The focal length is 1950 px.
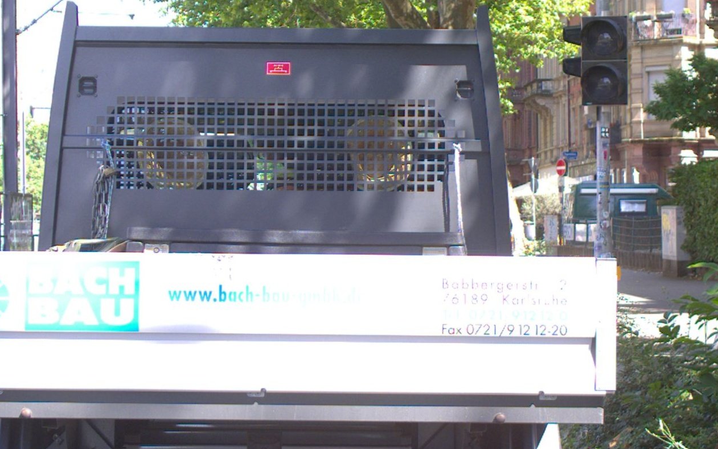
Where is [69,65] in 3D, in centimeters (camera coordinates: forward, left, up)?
(799, 119, 65)

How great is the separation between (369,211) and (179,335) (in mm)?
2557

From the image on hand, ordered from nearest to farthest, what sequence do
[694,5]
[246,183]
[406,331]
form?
[406,331], [246,183], [694,5]

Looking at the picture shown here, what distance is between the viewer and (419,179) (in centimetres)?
817

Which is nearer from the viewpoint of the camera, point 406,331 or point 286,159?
point 406,331

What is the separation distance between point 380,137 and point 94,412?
2.77 meters

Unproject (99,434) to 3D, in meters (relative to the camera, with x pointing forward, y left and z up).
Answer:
(5.92, 0.79, -0.64)

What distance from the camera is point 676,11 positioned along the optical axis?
7847 cm

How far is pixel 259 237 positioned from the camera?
26.7 ft

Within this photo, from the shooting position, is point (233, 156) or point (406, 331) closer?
point (406, 331)

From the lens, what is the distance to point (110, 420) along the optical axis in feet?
18.9

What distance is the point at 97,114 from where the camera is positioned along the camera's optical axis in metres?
8.13

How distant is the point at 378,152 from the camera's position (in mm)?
8129

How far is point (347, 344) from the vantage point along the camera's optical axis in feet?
18.8

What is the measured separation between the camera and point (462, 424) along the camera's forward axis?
575cm

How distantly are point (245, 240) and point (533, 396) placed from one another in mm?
2570

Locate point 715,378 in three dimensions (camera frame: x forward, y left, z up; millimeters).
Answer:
(10449, -1900, -814)

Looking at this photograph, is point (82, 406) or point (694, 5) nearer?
point (82, 406)

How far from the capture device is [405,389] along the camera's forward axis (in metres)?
5.72

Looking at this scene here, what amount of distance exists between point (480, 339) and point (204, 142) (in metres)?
2.71

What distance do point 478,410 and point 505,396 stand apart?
9cm

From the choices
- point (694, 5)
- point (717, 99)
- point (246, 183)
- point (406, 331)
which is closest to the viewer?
point (406, 331)

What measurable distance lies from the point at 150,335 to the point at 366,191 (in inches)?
103
